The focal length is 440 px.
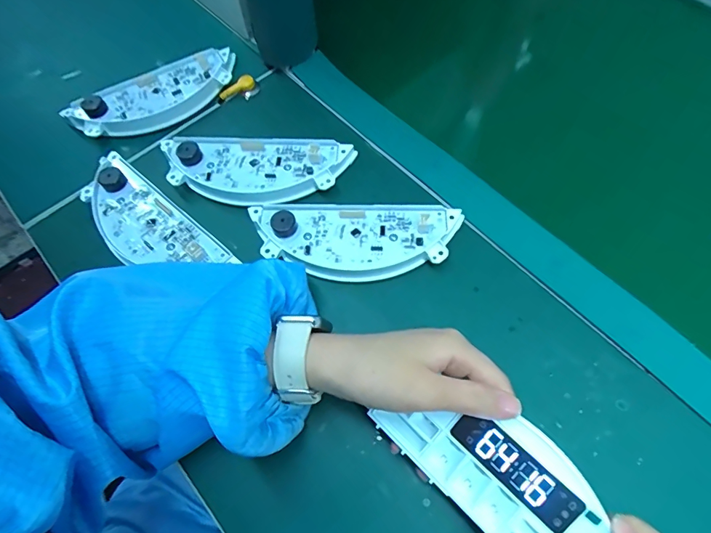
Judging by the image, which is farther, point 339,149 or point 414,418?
point 339,149

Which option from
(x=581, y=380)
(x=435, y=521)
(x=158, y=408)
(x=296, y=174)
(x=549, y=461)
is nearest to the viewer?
(x=549, y=461)

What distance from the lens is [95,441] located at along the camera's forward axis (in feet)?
0.851

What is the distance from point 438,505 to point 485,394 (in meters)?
0.110

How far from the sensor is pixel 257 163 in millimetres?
409

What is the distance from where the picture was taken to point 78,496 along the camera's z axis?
0.879ft

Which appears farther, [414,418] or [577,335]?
[577,335]

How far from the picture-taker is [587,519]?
0.744ft

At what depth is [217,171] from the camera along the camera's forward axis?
406 millimetres

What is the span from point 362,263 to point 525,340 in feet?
0.462

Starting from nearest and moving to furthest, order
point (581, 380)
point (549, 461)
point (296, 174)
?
point (549, 461) < point (581, 380) < point (296, 174)

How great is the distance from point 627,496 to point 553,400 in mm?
72

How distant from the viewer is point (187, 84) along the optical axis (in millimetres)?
468

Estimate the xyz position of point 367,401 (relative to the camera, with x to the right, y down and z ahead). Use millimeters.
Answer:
(7, 78, 254)

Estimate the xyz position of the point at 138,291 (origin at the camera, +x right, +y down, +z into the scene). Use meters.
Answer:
(-0.154, 0.018, 0.310)

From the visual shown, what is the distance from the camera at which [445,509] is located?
0.296m

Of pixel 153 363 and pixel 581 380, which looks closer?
pixel 153 363

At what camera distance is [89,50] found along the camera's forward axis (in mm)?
459

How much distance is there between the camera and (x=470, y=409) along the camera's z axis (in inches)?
9.48

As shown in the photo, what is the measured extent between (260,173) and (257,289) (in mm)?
164

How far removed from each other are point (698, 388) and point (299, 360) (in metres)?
0.293

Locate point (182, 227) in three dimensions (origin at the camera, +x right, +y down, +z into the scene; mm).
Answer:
(-151, -34, 382)

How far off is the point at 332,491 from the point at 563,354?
20.1 centimetres
